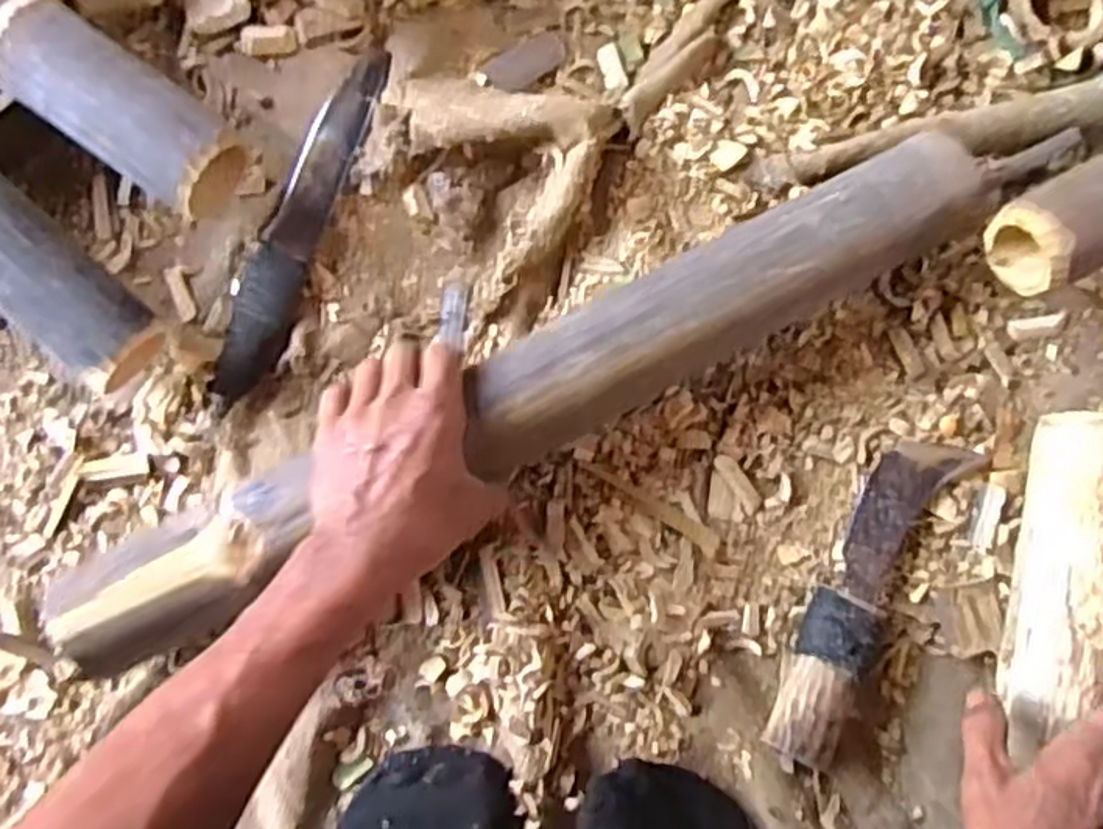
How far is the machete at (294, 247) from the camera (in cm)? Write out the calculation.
Edges: (354, 65), (221, 417)
Real size ≈ 25.5 cm
Size in the image = sqrt((354 - 221)^2 + (417 - 65)^2) = 376 px
Focal length ≈ 910 px
Depth = focal length * real size / size in the image = 910 * 25.5 / 376 = 61.7 cm
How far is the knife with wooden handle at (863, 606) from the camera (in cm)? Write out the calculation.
Edges: (945, 445), (780, 758)
Real size ≈ 23.7 cm
Size in the image = sqrt((945 - 780)^2 + (758 - 445)^2) = 354 px
Depth = focal length * real size / size in the image = 910 * 23.7 / 354 = 60.9 cm
